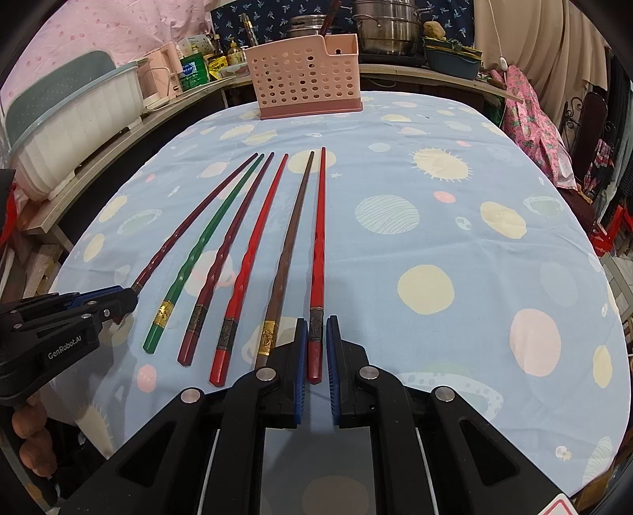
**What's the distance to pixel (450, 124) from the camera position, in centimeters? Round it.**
30 cm

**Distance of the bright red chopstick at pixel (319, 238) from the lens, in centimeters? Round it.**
17 cm

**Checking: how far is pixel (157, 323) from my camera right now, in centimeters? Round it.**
14 cm

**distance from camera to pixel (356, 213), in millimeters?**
186 mm

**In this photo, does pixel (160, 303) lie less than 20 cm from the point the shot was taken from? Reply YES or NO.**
YES

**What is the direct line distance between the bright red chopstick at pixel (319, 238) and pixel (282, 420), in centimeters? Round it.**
13 cm

